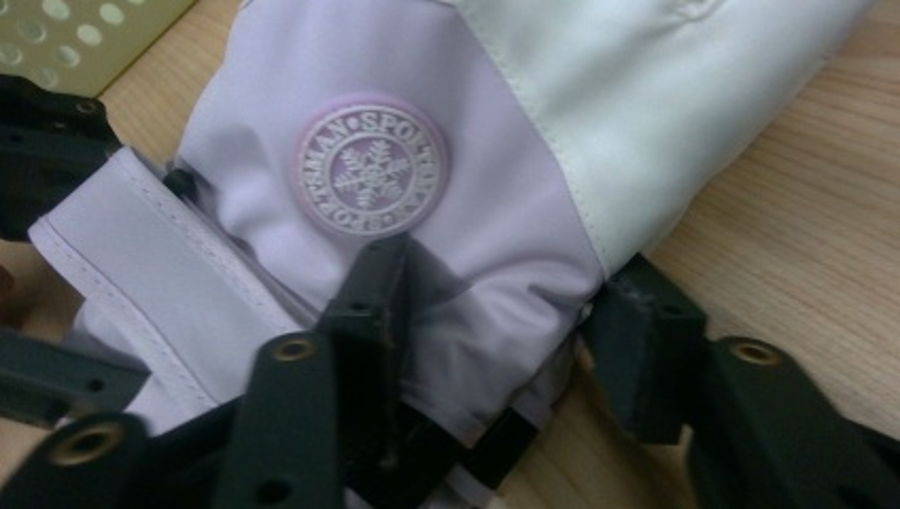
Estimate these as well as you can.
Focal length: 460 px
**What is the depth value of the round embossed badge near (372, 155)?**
~9.2cm

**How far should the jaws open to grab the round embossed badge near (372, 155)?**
~3.1cm

